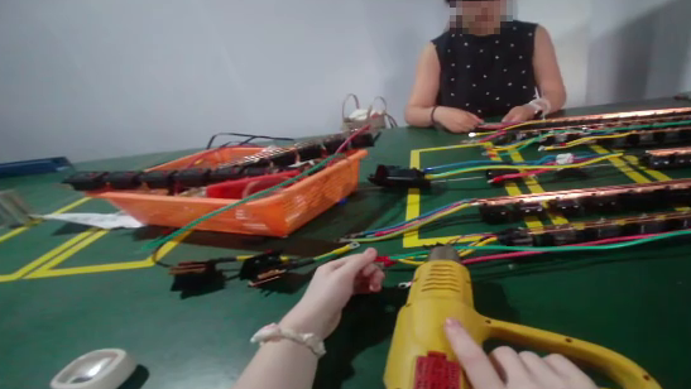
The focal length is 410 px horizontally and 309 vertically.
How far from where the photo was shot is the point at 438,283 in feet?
1.109

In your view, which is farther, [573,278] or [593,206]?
[593,206]

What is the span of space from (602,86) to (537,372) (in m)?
2.977

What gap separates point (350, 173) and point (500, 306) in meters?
0.442

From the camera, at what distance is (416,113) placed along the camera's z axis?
4.196 ft

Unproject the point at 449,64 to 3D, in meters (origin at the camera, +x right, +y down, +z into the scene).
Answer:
(0.318, -0.530, 1.246)

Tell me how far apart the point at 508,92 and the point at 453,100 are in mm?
176

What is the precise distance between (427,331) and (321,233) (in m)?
0.366

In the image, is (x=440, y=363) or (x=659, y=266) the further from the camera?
(x=659, y=266)

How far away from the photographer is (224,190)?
2.359ft

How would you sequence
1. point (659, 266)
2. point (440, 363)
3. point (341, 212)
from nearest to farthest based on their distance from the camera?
1. point (440, 363)
2. point (659, 266)
3. point (341, 212)

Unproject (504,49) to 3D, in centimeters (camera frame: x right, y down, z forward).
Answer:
(47.8, -59.0, 119.7)

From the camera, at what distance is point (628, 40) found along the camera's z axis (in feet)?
7.685

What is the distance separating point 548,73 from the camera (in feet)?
3.836

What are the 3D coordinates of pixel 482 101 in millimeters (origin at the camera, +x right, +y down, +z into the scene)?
(426, -391, 1246)

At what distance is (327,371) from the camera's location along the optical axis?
0.347 meters

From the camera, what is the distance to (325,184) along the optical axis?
2.259ft

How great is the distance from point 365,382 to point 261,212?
0.360m

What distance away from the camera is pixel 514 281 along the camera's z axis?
0.401m

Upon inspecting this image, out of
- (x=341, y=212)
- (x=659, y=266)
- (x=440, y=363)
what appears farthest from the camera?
(x=341, y=212)

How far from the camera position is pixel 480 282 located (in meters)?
0.419

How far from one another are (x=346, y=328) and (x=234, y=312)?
0.153 m

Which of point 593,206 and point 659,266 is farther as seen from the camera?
point 593,206
